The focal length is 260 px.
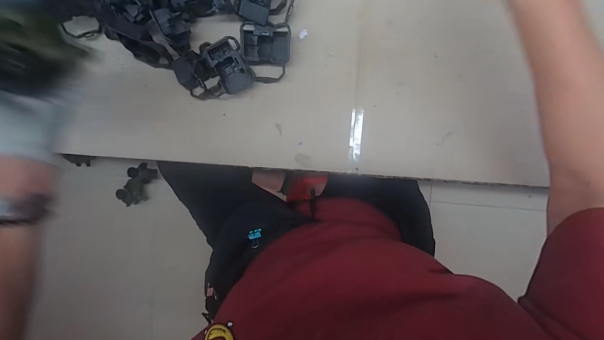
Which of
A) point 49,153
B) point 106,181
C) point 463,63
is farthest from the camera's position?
point 106,181

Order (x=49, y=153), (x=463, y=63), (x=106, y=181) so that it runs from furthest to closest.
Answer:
(x=106, y=181) > (x=463, y=63) > (x=49, y=153)

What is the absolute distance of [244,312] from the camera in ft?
0.854

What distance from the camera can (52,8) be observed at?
0.803 feet

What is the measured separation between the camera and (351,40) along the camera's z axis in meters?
0.374

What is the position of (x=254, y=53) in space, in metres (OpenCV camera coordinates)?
(-0.068, -0.167, 0.374)

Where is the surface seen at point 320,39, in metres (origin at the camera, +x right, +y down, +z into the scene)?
(0.026, -0.189, 0.380)

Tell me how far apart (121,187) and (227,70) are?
0.979 meters

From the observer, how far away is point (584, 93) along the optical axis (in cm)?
23.4

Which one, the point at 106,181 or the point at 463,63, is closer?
the point at 463,63

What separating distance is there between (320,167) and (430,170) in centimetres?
15.5

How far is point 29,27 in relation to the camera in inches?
8.83

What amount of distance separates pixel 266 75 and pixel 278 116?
0.063 metres

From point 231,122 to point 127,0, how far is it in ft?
0.633

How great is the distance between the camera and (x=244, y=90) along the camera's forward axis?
403 millimetres

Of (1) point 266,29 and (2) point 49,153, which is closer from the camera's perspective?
(2) point 49,153

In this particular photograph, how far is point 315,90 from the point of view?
386mm

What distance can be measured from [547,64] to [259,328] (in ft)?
1.202

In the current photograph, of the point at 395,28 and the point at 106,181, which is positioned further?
the point at 106,181

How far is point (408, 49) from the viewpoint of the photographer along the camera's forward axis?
36.4 centimetres

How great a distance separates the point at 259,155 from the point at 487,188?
0.347 meters

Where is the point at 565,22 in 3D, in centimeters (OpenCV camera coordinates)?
(22.6, -12.7, 22.5)

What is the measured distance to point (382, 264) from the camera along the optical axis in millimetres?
268
